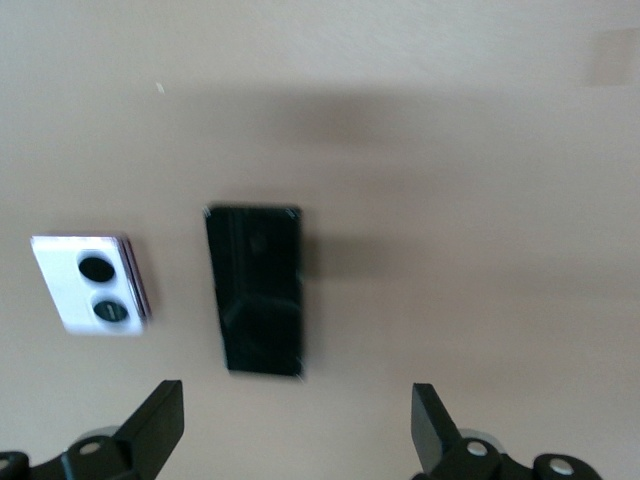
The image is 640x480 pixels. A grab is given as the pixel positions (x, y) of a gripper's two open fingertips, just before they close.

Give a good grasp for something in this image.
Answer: [[207, 295], [316, 303]]

